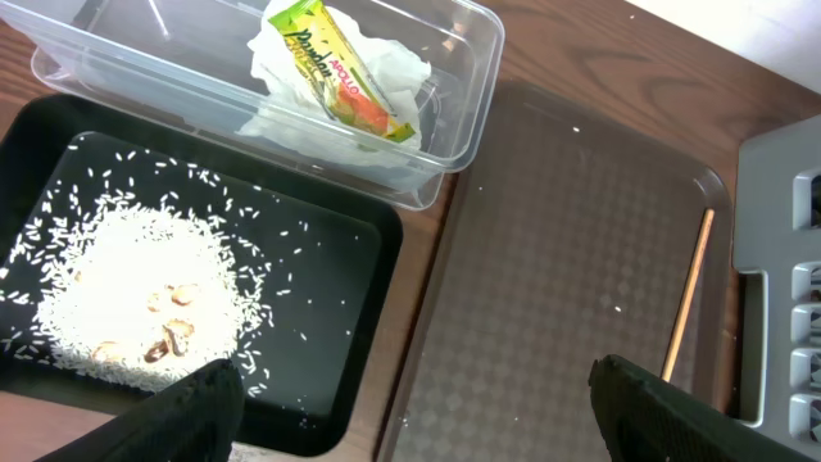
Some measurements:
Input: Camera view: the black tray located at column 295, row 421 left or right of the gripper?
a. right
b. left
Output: b
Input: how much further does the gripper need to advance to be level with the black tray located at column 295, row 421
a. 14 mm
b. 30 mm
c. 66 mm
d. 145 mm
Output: d
